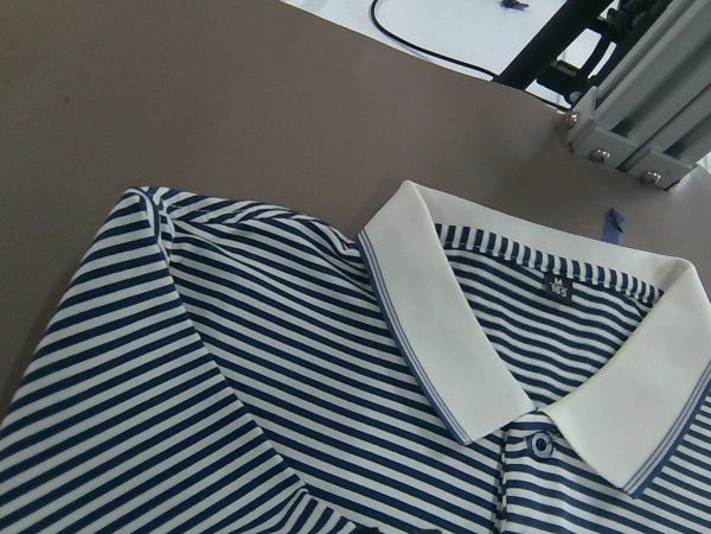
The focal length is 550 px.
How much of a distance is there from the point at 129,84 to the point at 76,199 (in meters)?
0.068

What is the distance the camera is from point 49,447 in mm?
186

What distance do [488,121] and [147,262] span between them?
0.202 metres

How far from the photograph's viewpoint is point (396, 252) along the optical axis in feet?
0.815

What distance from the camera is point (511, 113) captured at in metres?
0.320

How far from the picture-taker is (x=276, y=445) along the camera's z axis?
8.25 inches

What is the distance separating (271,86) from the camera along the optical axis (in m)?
0.287

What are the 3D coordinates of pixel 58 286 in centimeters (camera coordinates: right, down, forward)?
(-11.7, 0.8, 21.8)

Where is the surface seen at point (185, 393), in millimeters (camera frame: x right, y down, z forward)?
(-64, 47, 208)

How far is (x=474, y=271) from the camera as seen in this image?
0.860 feet

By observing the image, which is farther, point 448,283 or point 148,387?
point 448,283

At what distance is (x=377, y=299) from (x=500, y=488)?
0.300 feet

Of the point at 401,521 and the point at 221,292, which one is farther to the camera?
the point at 221,292

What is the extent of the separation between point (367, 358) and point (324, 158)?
0.342 ft

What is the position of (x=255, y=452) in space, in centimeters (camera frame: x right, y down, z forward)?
(-3.7, 6.9, 20.5)

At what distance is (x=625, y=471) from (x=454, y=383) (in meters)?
0.080

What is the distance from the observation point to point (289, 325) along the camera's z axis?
9.12 inches

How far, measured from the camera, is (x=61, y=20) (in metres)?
0.274

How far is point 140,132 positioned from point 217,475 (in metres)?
0.157

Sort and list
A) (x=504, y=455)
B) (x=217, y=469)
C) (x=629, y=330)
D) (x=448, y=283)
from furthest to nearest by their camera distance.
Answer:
(x=629, y=330) > (x=448, y=283) > (x=504, y=455) > (x=217, y=469)

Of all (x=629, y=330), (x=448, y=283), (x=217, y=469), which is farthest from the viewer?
(x=629, y=330)

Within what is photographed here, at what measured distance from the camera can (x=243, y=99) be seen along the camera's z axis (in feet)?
0.917

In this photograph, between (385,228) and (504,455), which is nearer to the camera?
(504,455)
